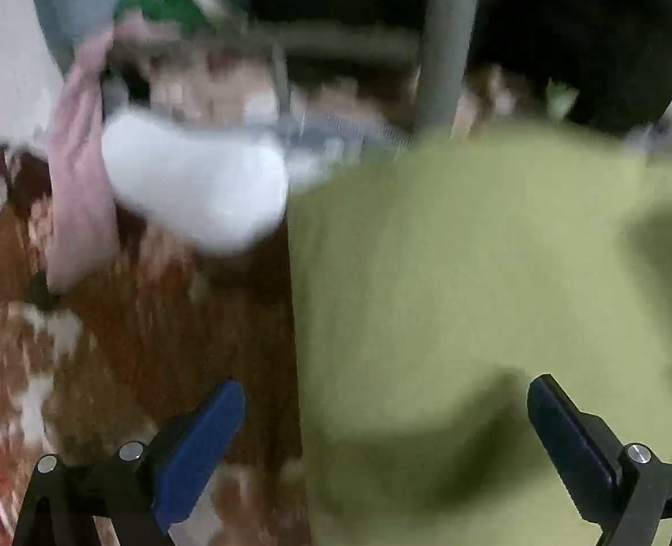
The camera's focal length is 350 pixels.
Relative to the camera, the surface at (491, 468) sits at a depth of 9.8 cm.
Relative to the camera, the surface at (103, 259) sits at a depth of 44.2 cm.
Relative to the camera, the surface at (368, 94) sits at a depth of 41.1 cm.
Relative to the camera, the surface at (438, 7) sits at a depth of 24.7 cm.
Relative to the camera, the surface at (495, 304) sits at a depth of 12.6 cm.
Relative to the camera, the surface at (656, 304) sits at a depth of 12.4 cm.
